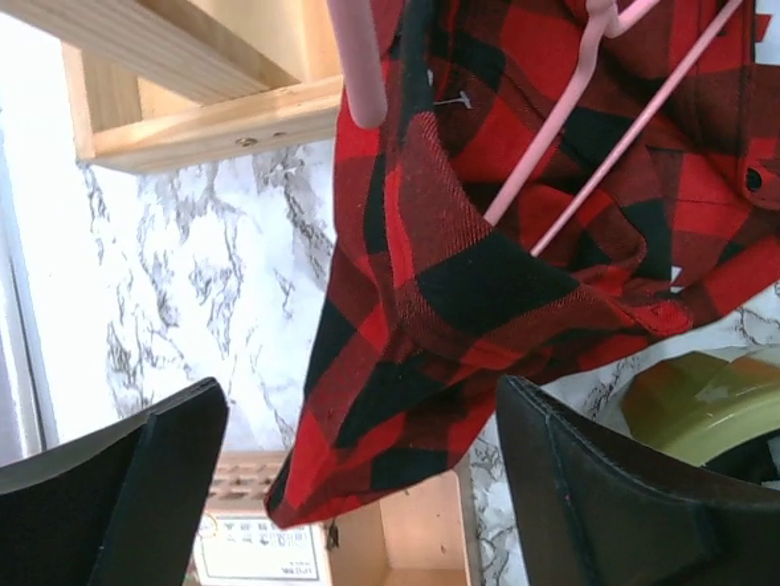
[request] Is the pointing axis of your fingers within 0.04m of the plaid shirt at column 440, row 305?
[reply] yes
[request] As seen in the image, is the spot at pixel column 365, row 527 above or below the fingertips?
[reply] below
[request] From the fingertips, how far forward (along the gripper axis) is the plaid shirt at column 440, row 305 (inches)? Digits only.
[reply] 1.2
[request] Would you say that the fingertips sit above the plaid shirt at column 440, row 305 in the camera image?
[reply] no
